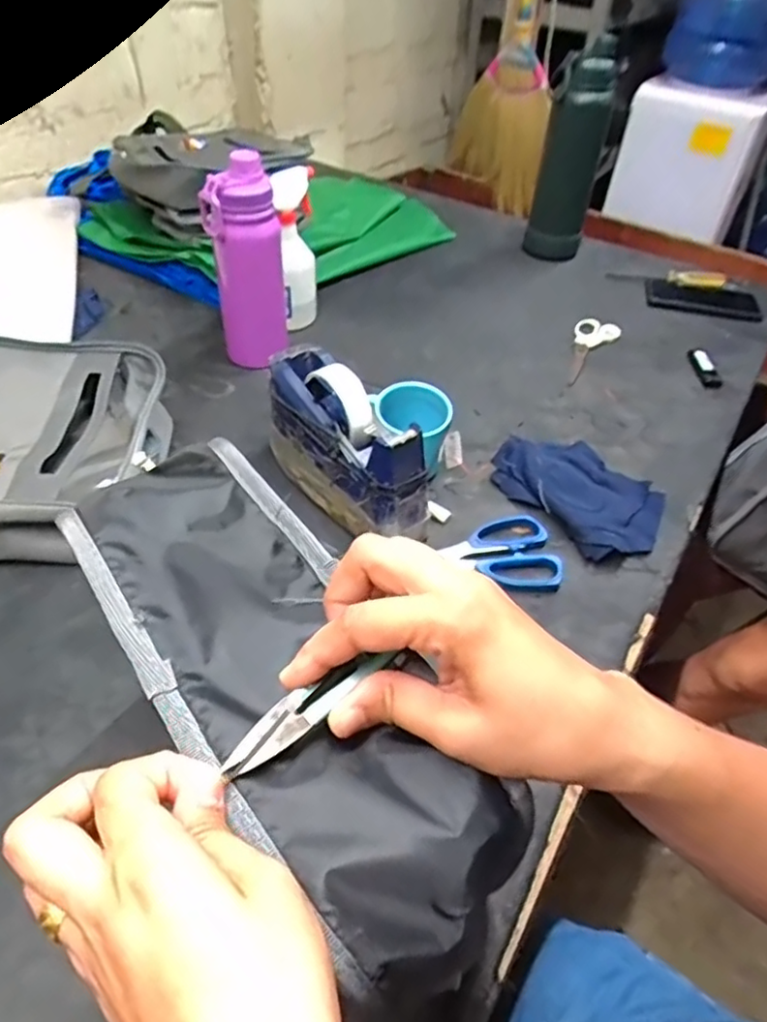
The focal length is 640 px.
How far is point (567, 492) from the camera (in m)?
0.639
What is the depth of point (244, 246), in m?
0.720
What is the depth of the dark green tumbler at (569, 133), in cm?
98.3
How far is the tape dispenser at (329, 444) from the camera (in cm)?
61.3
